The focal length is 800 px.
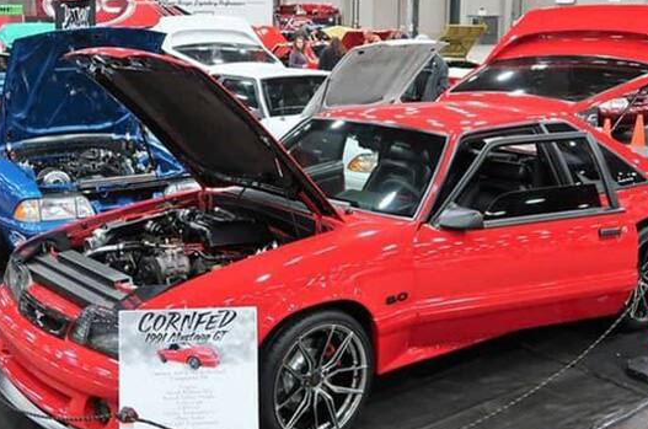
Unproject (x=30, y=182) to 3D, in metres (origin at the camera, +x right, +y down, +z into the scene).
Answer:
(-2.03, -0.22, 5.45)

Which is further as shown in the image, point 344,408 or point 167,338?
point 344,408

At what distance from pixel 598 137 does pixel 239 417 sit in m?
2.92

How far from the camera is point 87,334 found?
10.4 ft

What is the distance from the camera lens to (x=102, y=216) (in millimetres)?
4326

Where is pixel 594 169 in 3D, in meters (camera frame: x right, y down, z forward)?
(1.52, -0.26, 4.60)

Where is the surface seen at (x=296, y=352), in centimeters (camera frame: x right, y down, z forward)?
(-12, 58, 342)

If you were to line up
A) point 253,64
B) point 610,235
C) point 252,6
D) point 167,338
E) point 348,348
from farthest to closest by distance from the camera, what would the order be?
point 252,6 → point 253,64 → point 610,235 → point 348,348 → point 167,338

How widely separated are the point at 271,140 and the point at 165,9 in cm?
1680

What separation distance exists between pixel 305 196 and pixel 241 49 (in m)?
8.89

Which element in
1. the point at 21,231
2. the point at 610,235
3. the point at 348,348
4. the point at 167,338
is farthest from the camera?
the point at 21,231

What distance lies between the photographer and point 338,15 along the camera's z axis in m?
29.0

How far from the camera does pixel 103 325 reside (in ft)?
10.3

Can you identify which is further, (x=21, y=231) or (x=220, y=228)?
(x=21, y=231)

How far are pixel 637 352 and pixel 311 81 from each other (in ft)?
18.1

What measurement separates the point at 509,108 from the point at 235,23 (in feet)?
27.4

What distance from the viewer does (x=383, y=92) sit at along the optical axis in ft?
25.0

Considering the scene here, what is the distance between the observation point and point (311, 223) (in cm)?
379

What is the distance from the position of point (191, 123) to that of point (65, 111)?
2834 millimetres

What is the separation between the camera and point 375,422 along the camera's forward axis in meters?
3.87

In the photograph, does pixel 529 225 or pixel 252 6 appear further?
pixel 252 6

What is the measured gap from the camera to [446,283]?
381 cm

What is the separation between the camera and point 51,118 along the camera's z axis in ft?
20.5
